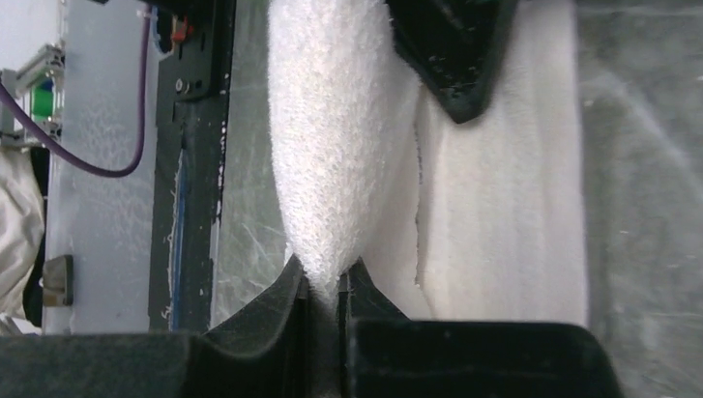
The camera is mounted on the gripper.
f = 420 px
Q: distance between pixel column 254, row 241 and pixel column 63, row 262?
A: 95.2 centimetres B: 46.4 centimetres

B: 46.4 centimetres

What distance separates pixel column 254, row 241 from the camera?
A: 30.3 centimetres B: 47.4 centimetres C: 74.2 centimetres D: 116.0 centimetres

A: 30.3 centimetres

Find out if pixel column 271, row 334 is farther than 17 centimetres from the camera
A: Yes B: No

B: No

